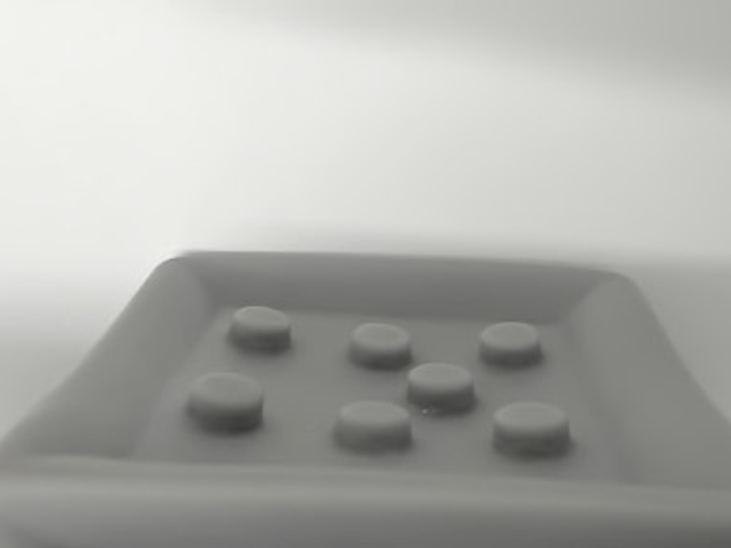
<question>Determine whether the point at (377, 522) or the point at (286, 168) is closer to the camera. Format: JSON</question>
<answer>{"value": "point at (377, 522)"}</answer>
<question>Determine whether the point at (610, 410) or the point at (328, 282) is closer to the camera. Format: JSON</question>
<answer>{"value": "point at (610, 410)"}</answer>
<question>For this image, determine the depth of the point at (568, 396). Give it in mm. No need to be exact. Format: JSON</question>
<answer>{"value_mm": 91}</answer>
<question>Quick check: how far is the point at (75, 65) from the point at (610, 410)? Give it in mm. No need to be exact. Format: JSON</question>
<answer>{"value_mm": 68}</answer>
<question>In this picture, how far from the camera is the point at (307, 328)? Give it in mm. No need to be exact. Format: JSON</question>
<answer>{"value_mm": 103}</answer>
